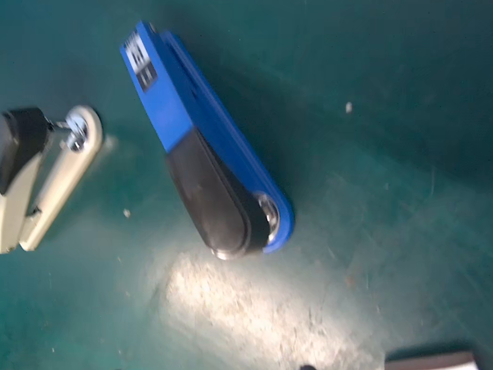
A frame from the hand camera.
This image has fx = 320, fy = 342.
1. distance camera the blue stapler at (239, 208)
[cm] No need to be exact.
I'd say 15 cm.
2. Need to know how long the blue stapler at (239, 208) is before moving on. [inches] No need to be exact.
close to 6 in
